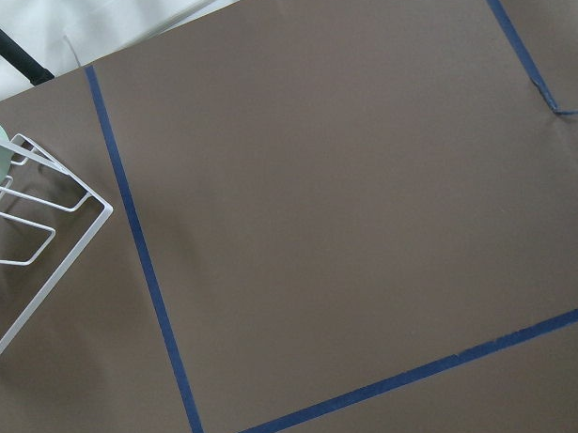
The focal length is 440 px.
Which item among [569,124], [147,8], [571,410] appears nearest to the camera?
[571,410]

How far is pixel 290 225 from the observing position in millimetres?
403

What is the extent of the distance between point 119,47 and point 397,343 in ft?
1.589

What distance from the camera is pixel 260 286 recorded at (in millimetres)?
397

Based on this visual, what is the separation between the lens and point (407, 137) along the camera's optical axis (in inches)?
15.94

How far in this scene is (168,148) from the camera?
1.413ft

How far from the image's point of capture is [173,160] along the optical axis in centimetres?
42.8

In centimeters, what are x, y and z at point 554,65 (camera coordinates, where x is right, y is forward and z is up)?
(24.2, 40.2, 13.8)

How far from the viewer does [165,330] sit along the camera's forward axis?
39.9cm

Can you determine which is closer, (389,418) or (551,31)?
(389,418)

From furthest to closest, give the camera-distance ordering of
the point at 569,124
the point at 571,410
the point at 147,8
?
the point at 147,8 > the point at 569,124 > the point at 571,410

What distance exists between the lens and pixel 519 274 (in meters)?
0.373

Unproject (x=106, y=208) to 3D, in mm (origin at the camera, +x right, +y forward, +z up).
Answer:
(-175, 419, 7)

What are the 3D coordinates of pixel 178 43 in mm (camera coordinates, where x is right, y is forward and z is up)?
(-114, 450, 178)

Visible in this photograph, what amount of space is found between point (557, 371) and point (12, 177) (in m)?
0.537

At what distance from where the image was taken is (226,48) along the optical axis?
0.443 metres

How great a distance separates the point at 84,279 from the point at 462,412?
0.359 meters

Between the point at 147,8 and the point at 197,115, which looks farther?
the point at 147,8

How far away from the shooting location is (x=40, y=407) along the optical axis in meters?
0.400

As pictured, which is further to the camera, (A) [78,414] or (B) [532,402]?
(A) [78,414]

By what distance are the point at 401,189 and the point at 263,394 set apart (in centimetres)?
22.0

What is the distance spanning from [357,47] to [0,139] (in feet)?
1.075

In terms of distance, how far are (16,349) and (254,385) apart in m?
0.233
